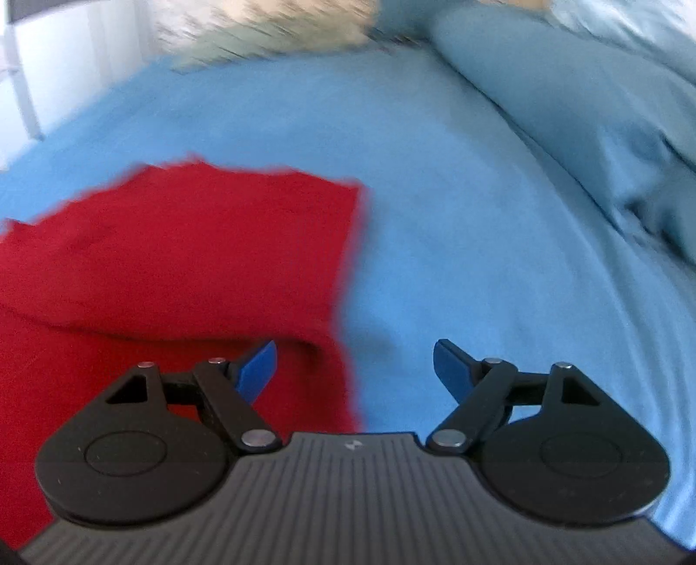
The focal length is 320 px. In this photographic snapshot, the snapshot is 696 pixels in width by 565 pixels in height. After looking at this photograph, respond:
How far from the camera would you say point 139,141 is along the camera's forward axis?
36.7 cm

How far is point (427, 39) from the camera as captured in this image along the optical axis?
0.84 m

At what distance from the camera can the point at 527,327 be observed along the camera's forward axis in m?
0.15

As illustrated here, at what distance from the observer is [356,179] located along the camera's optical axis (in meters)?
0.25

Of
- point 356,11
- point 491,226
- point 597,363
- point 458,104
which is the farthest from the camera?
point 356,11

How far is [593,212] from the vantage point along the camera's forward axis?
0.22 m

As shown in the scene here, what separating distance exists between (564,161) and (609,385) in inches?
10.90

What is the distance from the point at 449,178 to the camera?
0.817 feet

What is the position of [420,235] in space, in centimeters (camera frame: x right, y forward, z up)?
(4.3, 19.9, 2.6)

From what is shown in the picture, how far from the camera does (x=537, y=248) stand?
0.625 feet

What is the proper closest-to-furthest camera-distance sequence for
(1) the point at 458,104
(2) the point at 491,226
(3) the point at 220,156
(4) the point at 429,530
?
(4) the point at 429,530 < (2) the point at 491,226 < (3) the point at 220,156 < (1) the point at 458,104

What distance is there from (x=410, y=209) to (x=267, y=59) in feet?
2.78

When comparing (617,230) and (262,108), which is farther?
(262,108)

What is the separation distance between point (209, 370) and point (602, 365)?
182 millimetres

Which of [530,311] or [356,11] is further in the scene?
[356,11]

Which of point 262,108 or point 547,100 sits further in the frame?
point 262,108

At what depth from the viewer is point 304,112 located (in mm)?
386

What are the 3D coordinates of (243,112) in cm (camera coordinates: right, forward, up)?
(-15.7, 41.0, 23.9)

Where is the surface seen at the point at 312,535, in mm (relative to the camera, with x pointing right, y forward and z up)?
(-6, 36, -38)

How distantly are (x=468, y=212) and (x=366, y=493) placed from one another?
0.21 m

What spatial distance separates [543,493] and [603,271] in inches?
7.87

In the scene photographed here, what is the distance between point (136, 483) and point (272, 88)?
0.61 meters

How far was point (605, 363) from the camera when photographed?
0.428 feet
